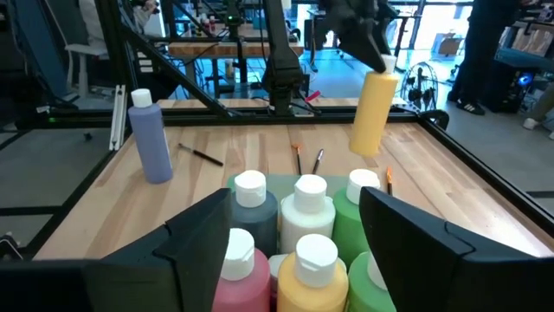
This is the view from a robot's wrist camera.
**Along the gripper frame's vertical axis, how far is the yellow bottle near (x=379, y=83) from where the gripper points?**
up by 0.5 centimeters

**Quick one: depth of the lavender-blue bottle near (x=144, y=113)?**
43.6 centimeters

**Is the target, the yellow bottle near (x=379, y=83), left or right of where the fingers are?**
right

**Do I correct left or right to get aligned with the lavender-blue bottle near (x=144, y=113)?**
left

